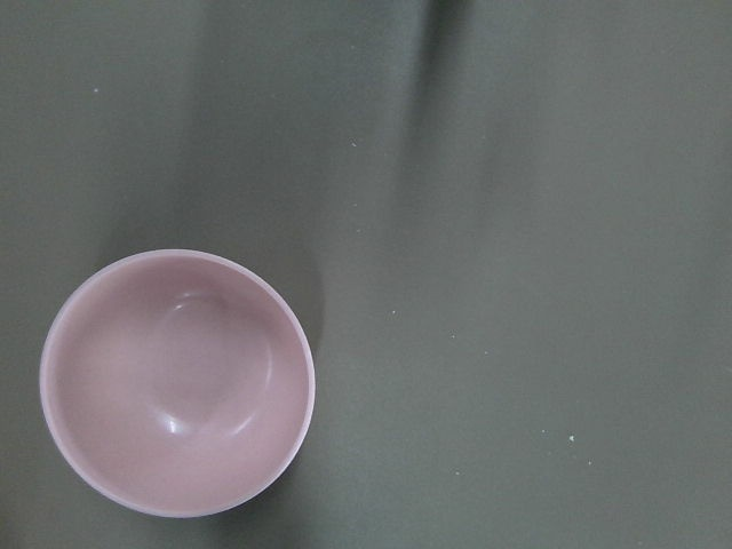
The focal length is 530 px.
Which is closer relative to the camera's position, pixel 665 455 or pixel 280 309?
pixel 280 309

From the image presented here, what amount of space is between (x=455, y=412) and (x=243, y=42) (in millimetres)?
254

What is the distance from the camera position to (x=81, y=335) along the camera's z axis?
27.1cm

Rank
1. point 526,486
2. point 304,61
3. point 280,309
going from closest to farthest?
point 280,309 < point 304,61 < point 526,486

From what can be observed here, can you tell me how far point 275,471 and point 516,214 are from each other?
200mm

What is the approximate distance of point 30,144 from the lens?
0.31 meters

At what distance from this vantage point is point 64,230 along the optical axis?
0.31 m

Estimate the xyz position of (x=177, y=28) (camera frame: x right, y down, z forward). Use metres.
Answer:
(-0.109, -0.141, 0.305)

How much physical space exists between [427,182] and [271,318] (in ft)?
0.40

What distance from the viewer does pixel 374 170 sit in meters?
0.31

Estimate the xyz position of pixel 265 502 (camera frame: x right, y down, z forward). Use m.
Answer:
(-0.062, 0.141, 0.323)

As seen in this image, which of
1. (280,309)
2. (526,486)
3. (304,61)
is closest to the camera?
(280,309)

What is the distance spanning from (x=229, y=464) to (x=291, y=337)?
0.262ft

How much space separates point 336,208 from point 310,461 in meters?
0.15

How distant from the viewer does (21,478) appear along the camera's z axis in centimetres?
31.7

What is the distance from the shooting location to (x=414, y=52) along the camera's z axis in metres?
0.31

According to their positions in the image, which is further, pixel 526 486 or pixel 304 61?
pixel 526 486

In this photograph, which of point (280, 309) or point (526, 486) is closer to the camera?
point (280, 309)

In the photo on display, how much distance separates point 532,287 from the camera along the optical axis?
32.2cm

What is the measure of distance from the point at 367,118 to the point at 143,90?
5.15 inches

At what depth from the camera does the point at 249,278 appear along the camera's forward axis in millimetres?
261

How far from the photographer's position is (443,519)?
328 mm

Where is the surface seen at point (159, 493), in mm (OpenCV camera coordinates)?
(-106, 112, 269)
